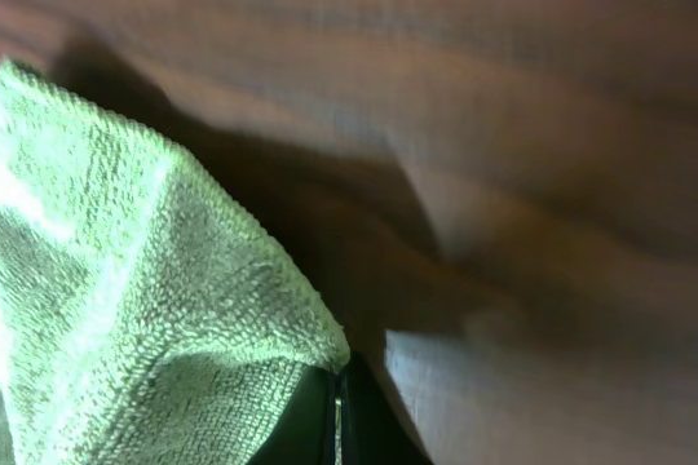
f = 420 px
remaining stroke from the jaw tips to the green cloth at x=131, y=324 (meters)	0.019
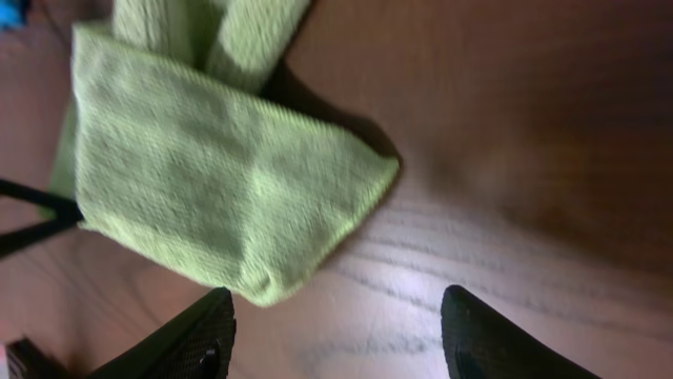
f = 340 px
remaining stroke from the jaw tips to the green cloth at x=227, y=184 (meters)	0.063
